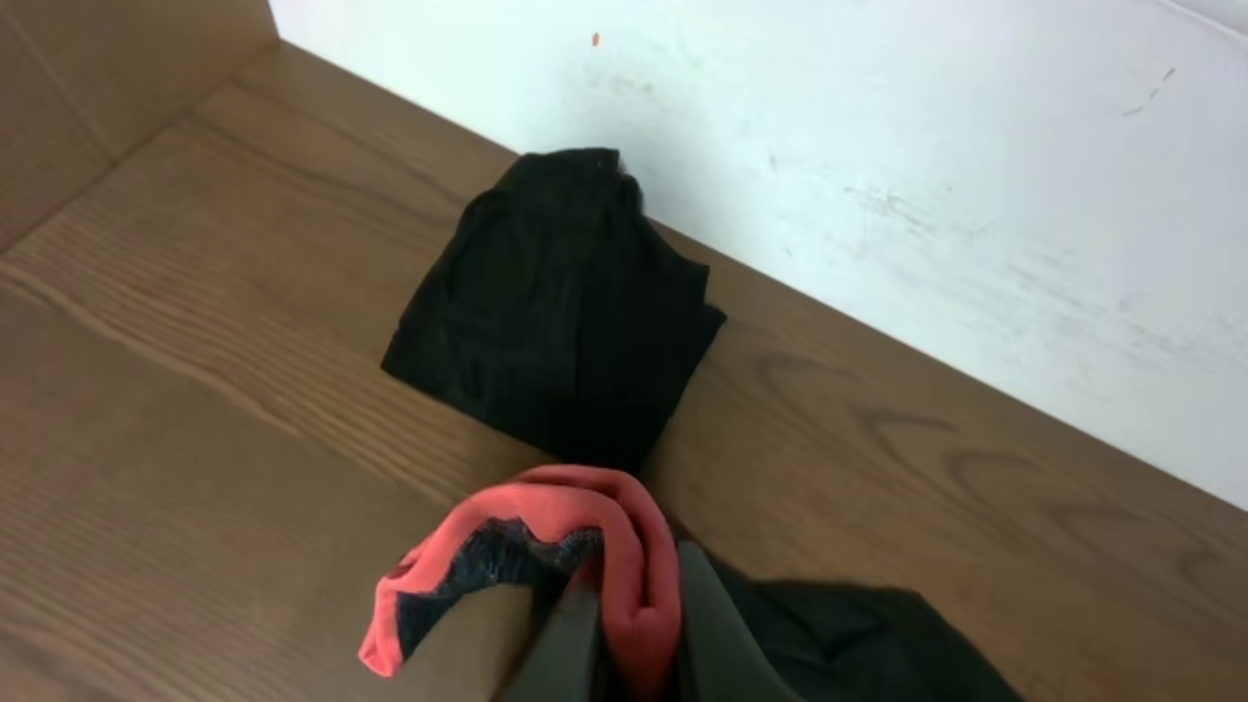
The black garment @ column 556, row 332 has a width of 9.1 in.
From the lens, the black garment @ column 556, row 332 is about 19.4 in away.
